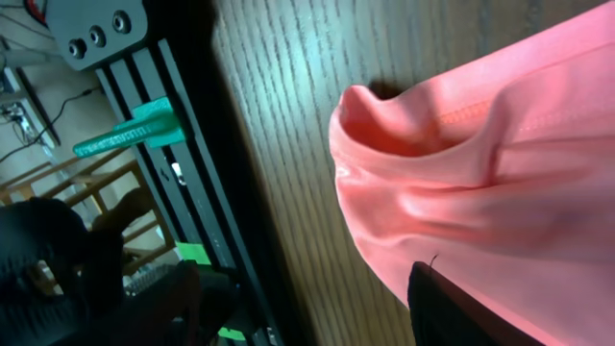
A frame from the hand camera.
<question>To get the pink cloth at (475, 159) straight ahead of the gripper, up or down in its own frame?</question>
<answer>Move up.</answer>
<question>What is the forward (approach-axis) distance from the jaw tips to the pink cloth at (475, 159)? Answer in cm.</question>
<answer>Still 3.3 cm.</answer>
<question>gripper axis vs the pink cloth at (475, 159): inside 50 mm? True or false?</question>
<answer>False.</answer>
